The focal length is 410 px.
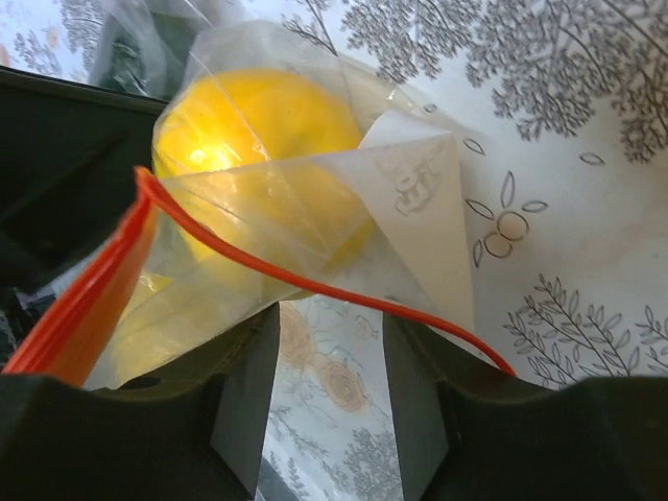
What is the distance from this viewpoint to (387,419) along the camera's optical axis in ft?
0.62

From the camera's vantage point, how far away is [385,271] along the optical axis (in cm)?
15.4

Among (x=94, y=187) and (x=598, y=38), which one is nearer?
(x=598, y=38)

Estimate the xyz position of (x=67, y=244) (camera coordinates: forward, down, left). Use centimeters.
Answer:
(13.3, -0.3, 8.8)

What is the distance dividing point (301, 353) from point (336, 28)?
0.502 feet

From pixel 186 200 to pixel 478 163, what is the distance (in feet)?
0.29

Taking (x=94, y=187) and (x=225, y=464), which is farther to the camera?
(x=94, y=187)

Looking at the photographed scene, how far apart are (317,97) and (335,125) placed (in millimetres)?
10

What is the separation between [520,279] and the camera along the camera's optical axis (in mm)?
131

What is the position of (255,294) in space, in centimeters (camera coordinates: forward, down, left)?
(11.3, 1.1, 2.2)

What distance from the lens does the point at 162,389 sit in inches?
2.70

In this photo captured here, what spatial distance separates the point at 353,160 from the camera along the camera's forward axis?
0.11 m

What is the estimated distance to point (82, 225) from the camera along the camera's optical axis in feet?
0.44

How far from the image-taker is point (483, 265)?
137 millimetres

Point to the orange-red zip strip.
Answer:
[314, 286]

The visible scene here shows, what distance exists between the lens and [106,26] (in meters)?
0.25

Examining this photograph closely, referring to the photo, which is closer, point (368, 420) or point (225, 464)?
point (225, 464)

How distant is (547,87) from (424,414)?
0.09 m
